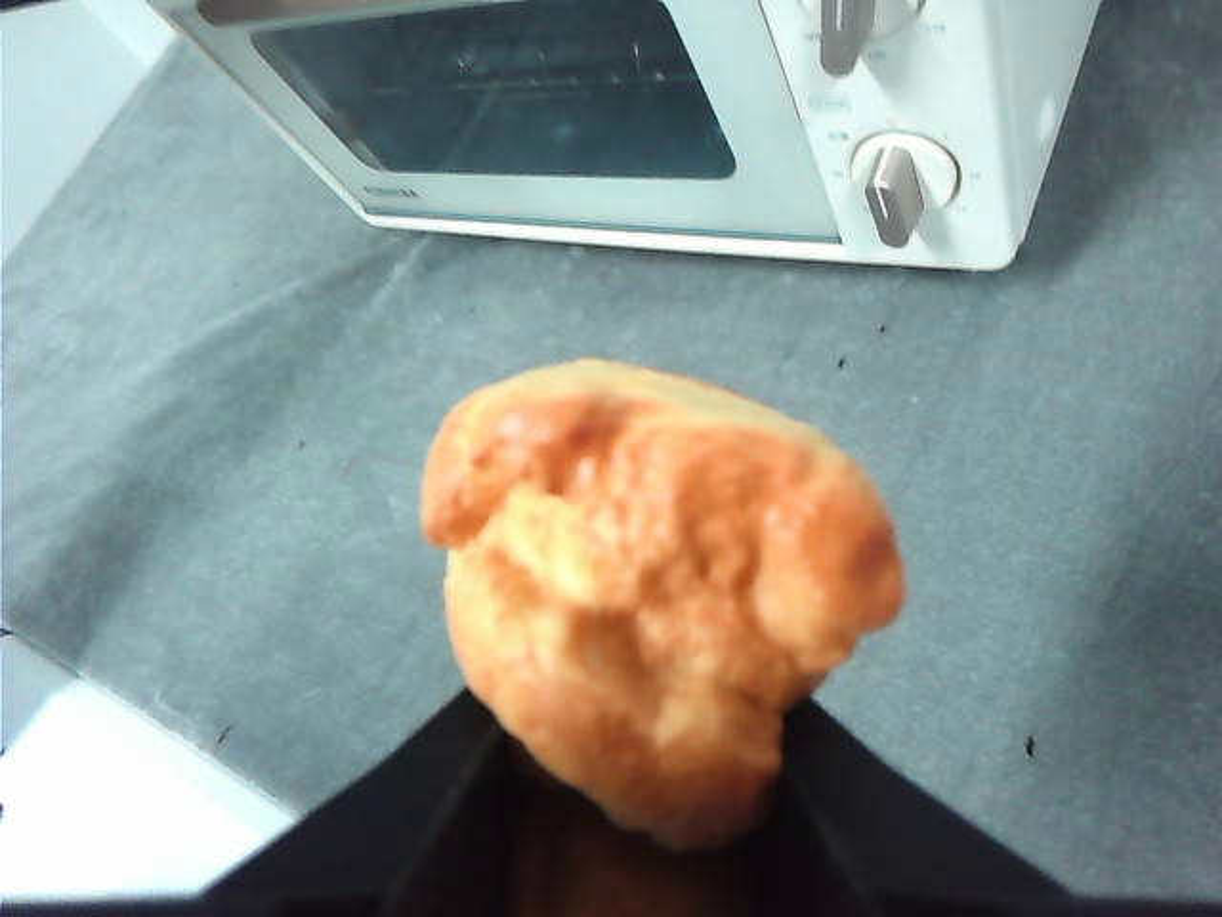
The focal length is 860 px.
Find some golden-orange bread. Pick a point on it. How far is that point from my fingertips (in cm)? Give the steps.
Where the fingertips would meet: at (633, 662), depth ≈ 12.3 cm
Golden-orange bread: at (652, 574), depth ≈ 8.0 cm
Ahead = object depth - fingertip depth = 8.0 - 12.3 = -4.3 cm
Right of the fingertips ≈ 0.1 cm
Down from the fingertips ≈ -1.9 cm
Straight-line distance = √(ahead² + right² + down²) = √((-4.3)² + 0.1² + (-1.9)²) = 4.7 cm
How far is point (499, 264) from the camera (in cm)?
49.0
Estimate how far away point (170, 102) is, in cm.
79.3
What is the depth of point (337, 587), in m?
0.43
